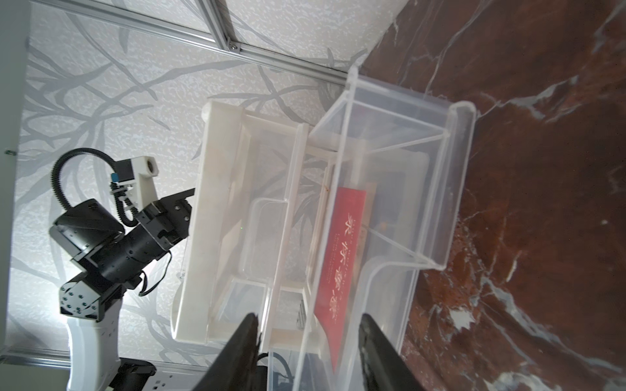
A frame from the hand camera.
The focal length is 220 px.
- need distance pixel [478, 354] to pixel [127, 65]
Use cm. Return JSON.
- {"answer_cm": 96.2}
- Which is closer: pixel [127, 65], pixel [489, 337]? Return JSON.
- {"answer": "pixel [489, 337]"}
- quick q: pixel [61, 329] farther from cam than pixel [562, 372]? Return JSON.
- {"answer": true}
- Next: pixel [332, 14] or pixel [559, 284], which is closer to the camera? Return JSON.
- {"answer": "pixel [559, 284]"}
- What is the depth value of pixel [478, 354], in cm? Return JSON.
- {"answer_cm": 14.9}
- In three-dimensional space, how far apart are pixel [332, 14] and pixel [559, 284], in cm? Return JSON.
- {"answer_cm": 55.9}
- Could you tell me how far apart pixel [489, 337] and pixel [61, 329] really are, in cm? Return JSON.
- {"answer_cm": 113.6}
